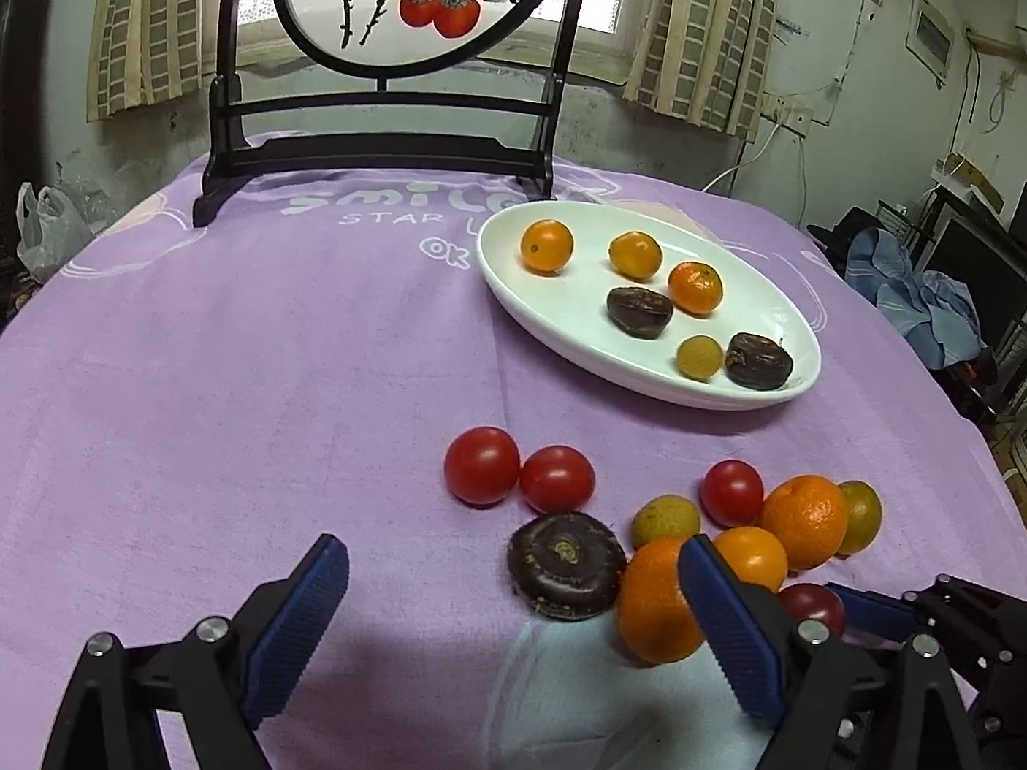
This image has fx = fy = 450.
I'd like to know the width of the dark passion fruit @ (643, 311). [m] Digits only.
0.041

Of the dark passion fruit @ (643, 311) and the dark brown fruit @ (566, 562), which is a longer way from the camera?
dark passion fruit

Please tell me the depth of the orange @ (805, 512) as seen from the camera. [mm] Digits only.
156

